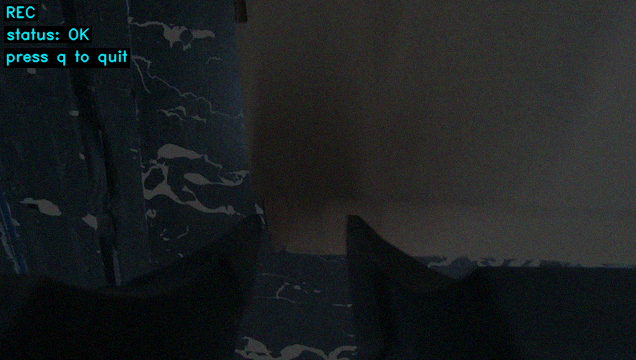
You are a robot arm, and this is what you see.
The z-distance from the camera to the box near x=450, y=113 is 0.107 m.
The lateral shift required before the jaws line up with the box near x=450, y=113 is 0.052 m to the right.
